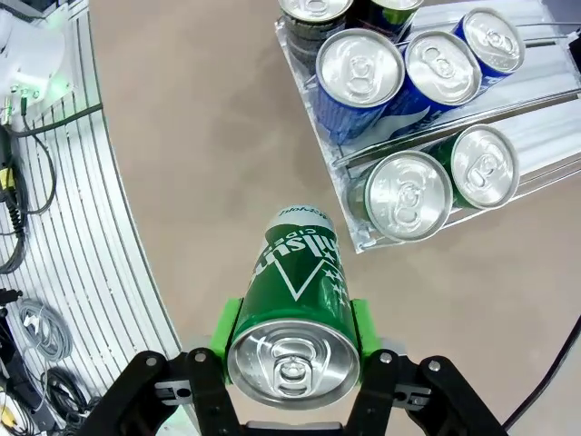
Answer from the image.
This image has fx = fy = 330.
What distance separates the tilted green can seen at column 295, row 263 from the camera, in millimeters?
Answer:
131 mm
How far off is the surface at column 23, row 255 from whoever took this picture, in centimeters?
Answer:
50.3 cm
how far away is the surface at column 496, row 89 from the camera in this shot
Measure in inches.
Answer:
11.3 in
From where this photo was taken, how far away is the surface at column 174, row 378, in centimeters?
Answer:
9.5 cm
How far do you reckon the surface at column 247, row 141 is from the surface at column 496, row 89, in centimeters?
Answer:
28.0 cm
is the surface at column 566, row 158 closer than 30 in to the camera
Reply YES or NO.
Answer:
YES
